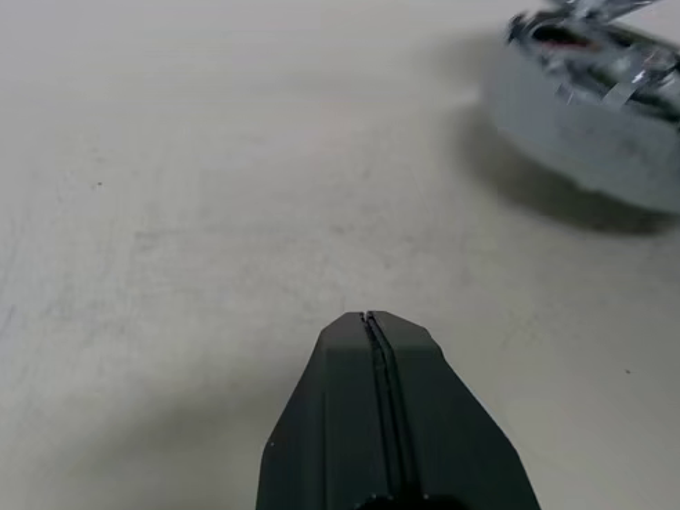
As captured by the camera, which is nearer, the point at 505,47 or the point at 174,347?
the point at 174,347

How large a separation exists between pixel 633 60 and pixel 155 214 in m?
0.179

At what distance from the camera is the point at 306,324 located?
16.6 cm

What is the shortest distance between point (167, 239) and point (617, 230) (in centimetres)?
16.2

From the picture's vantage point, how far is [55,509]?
0.122m

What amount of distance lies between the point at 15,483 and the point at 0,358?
43 mm

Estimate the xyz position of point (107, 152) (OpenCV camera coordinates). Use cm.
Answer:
(-10.2, -4.5, 23.7)

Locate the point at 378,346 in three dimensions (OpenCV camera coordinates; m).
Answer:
(0.005, 0.013, 0.077)

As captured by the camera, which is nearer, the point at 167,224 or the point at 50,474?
the point at 50,474

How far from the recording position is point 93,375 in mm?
151

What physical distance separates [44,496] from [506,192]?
7.17 inches

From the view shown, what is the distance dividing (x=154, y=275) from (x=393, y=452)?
0.139 metres

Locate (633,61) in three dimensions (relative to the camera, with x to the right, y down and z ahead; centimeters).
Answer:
(10.0, -6.6, 19.2)

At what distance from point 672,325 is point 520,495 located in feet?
0.439

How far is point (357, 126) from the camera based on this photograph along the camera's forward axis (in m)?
0.254

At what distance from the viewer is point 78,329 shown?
16.3cm

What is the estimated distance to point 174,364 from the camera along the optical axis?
0.506 feet

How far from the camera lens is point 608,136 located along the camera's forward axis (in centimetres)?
17.3

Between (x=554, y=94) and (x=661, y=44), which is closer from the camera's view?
(x=554, y=94)

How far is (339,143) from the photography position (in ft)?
0.800

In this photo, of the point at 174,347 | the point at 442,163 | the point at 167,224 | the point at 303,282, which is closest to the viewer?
the point at 174,347

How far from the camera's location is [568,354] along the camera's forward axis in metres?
0.158

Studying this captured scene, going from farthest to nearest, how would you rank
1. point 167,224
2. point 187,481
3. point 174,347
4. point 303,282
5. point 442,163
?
point 442,163 > point 167,224 > point 303,282 > point 174,347 > point 187,481
